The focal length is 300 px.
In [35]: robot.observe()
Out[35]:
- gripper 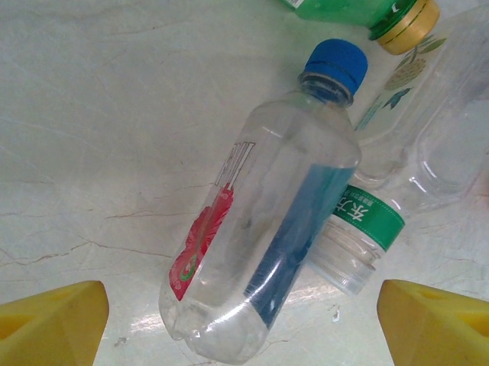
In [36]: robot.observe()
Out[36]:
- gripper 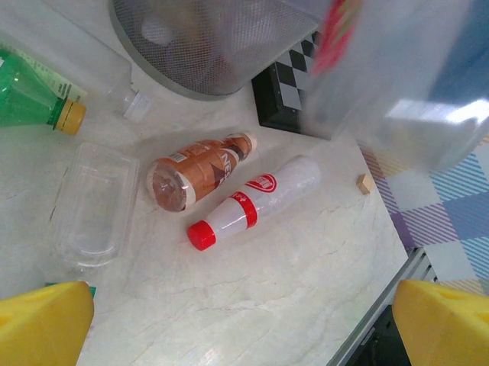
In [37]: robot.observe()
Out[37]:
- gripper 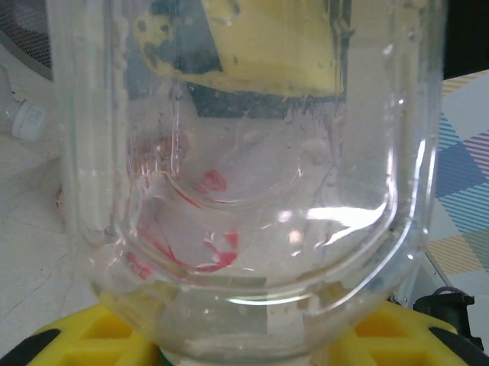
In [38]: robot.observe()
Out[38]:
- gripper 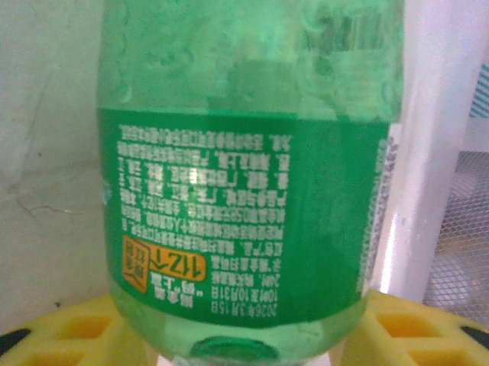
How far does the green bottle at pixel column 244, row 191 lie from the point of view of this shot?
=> roughly 5.2 cm
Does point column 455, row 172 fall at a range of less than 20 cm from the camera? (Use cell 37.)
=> no
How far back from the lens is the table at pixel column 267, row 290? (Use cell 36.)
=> roughly 38.1 cm
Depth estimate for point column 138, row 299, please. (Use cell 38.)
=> roughly 6.2 cm
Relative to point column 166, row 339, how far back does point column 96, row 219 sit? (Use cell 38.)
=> roughly 2.0 cm
